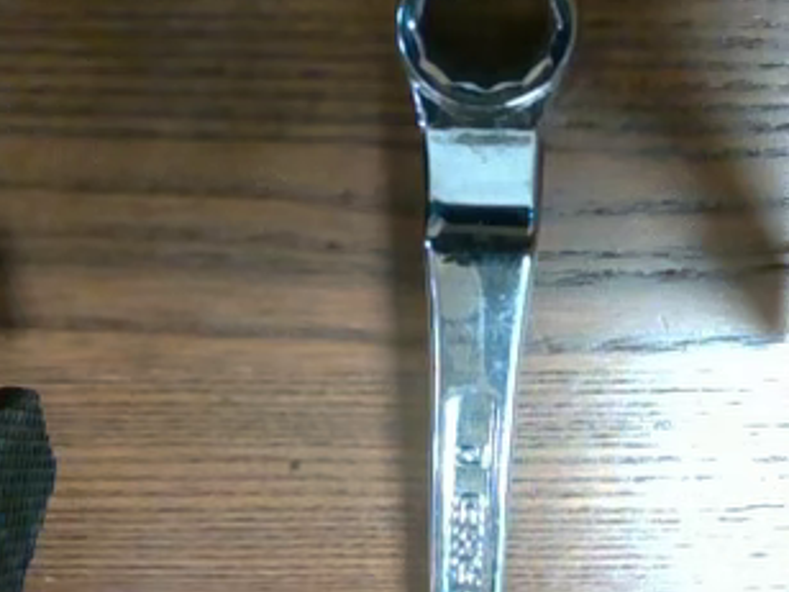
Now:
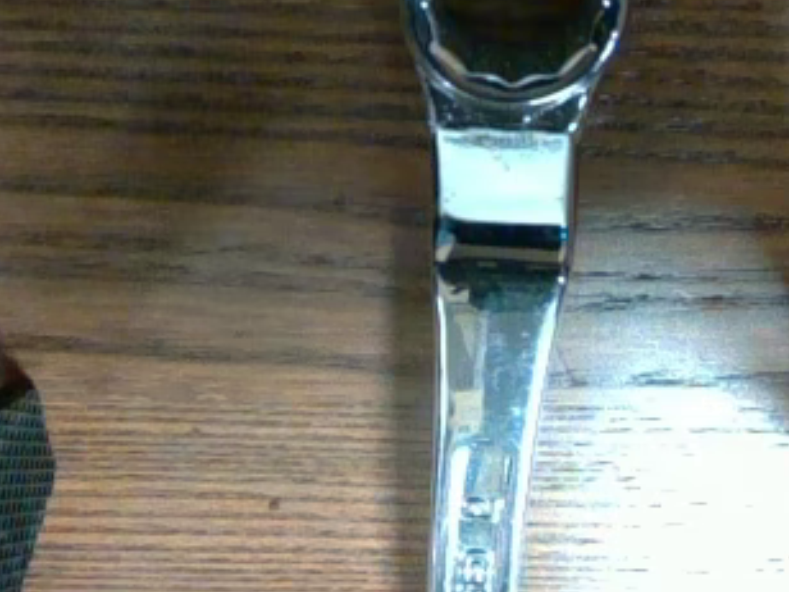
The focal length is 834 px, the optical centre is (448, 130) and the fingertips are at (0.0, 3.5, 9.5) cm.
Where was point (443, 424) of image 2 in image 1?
[437, 381]
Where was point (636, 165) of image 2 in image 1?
[595, 159]
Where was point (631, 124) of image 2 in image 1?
[588, 124]
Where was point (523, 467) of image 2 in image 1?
[508, 418]
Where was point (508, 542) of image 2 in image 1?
[496, 485]
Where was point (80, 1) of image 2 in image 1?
[133, 32]
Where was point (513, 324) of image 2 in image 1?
[493, 288]
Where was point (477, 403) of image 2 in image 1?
[465, 359]
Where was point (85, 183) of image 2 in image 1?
[136, 184]
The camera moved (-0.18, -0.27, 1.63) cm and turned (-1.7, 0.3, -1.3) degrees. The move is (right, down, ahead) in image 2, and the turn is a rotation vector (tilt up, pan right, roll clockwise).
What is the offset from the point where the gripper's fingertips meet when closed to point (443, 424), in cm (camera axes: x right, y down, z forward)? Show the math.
Same point in image 1: (437, 381)
Lens distortion: small
With the camera's turn undone = (437, 381) rotated by (1.7, -0.3, 1.3) degrees = (427, 354)
Shift in y = 354 − 424 = -70 px
Pixels from centre = 354 − 130 = 224 px
Depth = (focal length × move down − pixels from centre × move ahead) / shift = (834 × (-0.27) − 224 × 1.63) / (-70) = (-225.18 − 365.12) / (-70) = -590.3 / (-70) = 8.4 cm
Right of the camera = (x − centre x) × depth / focal length = (443 − 448) × 8.4 / 834 = -0.1 cm
Down from the camera = (y − centre y) × depth / focal length = (424 − 130) × 8.4 / 834 = 3.0 cm
Offset = (right, down, depth) − fingertips = (-0.1, 3.0, 8.4) − (0.0, 3.5, 9.5) = (-0.1, -0.5, -1.1) cm
Between the fingers? yes
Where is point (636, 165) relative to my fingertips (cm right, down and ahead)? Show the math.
Same point in image 1: (595, 159)
Lens distortion: small
With the camera's turn undone = (595, 159) rotated by (1.7, -0.3, 1.3) degrees = (590, 138)
Shift in x = 590 − 636 = -46 px
Pixels from centre = 590 − 448 = 142 px
Depth = (focal length × move right − pixels from centre × move ahead) / shift = (834 × (-0.18) − 142 × 1.63) / (-46) = (-150.12 − 231.46) / (-46) = -381.58 / (-46) = 8.3 cm
Right of the camera = (x − centre x) × depth / focal length = (636 − 448) × 8.3 / 834 = 1.9 cm
Down from the camera = (y − centre y) × depth / focal length = (165 − 130) × 8.3 / 834 = 0.3 cm
Offset = (right, down, depth) − fingertips = (1.9, 0.3, 8.3) − (0.0, 3.5, 9.5) = (1.9, -3.2, -1.2) cm
Between the fingers? no
